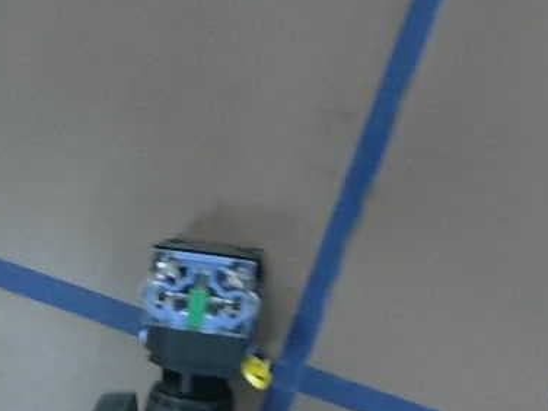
the spot at pixel (515,18) z distance from camera - 22 cm
the spot at pixel (50,283) ↔ the spot at pixel (515,18) distance - 18 cm
sensor-to-spot at pixel (50,283) distance - 24 cm
the spot at pixel (354,156) z distance from camera - 23 cm
the spot at pixel (491,229) distance from viewpoint - 23 cm
